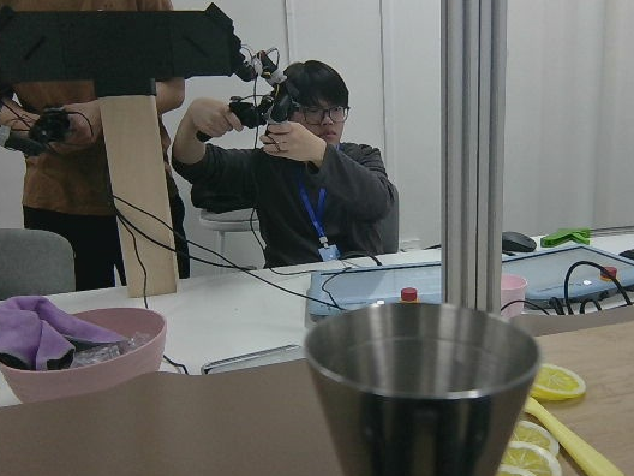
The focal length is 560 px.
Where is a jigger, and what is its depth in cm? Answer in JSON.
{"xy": [436, 416], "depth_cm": 15.0}
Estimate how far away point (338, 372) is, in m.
0.193
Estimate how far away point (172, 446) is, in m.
0.464
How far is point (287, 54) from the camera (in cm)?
233.6
